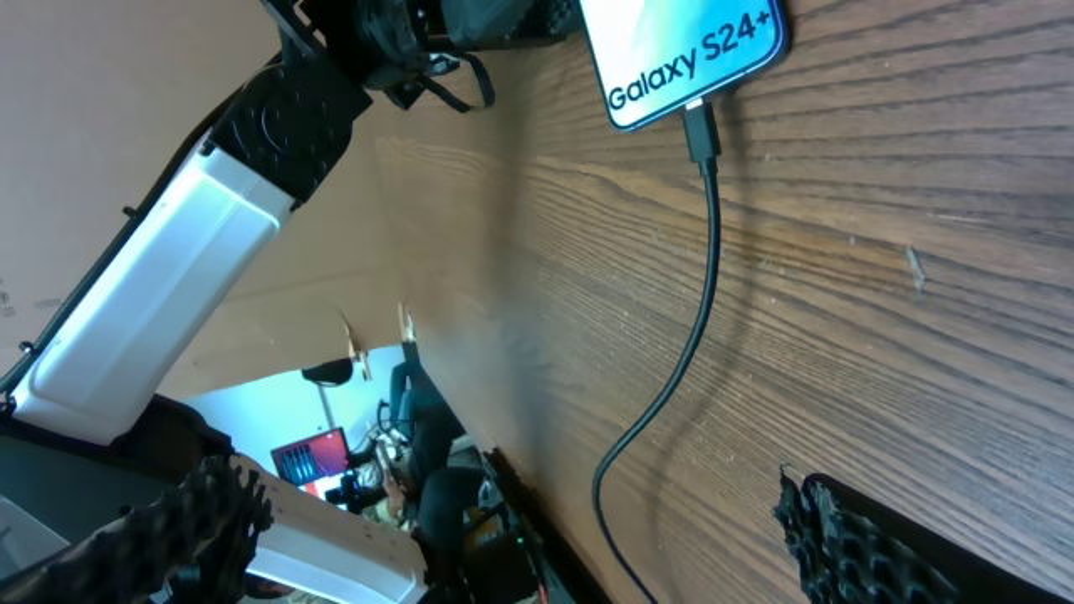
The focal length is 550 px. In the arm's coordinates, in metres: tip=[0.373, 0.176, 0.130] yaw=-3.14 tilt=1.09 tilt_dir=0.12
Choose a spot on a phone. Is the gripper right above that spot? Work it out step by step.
Phone: pixel (677, 47)
Spot straight below the gripper: (977, 308)
Offset right in the picture ≈ -0.114 m
Offset up in the picture ≈ 0.057 m
Picture right, in the arm's axes = (cos(yaw), sin(yaw)) = (cos(-3.14), sin(-3.14)) = (-1.000, -0.002)
Picture up, in the arm's axes = (-sin(yaw), cos(yaw)) = (0.002, -1.000)
Move = offset right * picture right + offset up * picture up = -0.114 * (-1.000, -0.002) + 0.057 * (0.002, -1.000) = (0.114, -0.057) m
New position = tip + move = (0.373, 0.176) + (0.114, -0.057) = (0.487, 0.119) m
Distance to move = sqrt(0.114^2 + (-0.057)^2) = 0.127 m
Lined up (within 0.02 m)? 0.127 >= 0.02, so no
